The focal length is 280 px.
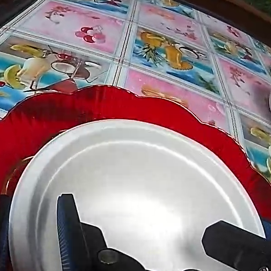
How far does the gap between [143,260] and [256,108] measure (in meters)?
0.303

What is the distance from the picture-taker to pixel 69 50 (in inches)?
12.18

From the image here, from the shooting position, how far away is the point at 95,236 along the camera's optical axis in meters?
0.092

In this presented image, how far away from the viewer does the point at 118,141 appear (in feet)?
0.500

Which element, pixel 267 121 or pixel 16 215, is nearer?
pixel 16 215

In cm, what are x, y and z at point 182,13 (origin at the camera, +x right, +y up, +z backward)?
(11.9, 25.8, -57.8)

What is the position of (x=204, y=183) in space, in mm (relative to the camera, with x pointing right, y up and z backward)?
(42, -28, -164)

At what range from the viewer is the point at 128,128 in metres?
0.156

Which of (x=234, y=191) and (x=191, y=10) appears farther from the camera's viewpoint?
(x=191, y=10)

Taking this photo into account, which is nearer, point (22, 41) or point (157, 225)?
point (157, 225)

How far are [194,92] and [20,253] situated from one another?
0.285m

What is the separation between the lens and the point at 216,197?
6.34 inches

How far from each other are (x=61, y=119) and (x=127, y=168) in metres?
0.051

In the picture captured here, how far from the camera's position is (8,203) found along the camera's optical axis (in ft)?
0.326

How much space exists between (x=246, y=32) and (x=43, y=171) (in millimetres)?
718

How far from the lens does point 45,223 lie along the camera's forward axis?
4.28 inches

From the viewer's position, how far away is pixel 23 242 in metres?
0.092
